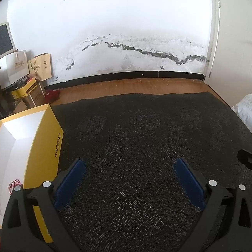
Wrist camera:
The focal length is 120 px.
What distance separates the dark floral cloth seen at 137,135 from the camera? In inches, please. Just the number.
12.3
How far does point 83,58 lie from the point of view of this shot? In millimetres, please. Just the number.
1254
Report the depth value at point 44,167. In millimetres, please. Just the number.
189
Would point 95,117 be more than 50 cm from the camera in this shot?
nope
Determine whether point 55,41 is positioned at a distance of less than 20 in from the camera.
nope
